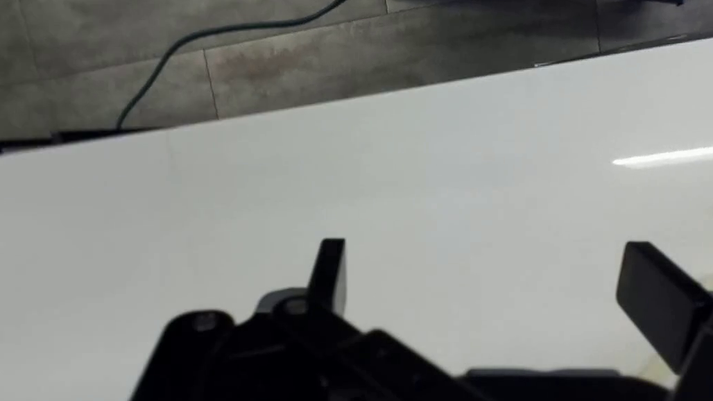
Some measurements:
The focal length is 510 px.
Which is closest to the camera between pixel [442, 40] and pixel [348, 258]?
Pixel [348, 258]

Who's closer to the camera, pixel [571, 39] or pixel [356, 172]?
Pixel [356, 172]

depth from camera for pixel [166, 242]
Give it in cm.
42.7 cm

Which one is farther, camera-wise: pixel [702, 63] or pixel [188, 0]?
Pixel [188, 0]

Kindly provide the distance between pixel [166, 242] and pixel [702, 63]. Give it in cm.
41.7 cm

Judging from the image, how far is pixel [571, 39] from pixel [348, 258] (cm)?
101.6 cm

